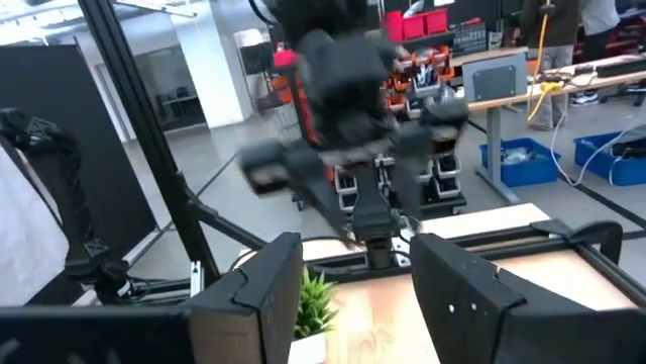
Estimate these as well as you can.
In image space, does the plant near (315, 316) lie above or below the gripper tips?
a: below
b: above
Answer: a
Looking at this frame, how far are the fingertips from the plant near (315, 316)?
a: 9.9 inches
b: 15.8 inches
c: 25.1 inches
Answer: b
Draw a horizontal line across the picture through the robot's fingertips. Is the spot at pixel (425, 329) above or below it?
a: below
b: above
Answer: a
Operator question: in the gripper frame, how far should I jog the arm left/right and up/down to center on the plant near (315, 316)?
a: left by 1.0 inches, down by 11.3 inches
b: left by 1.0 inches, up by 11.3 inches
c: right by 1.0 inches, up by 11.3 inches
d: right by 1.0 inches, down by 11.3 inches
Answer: a
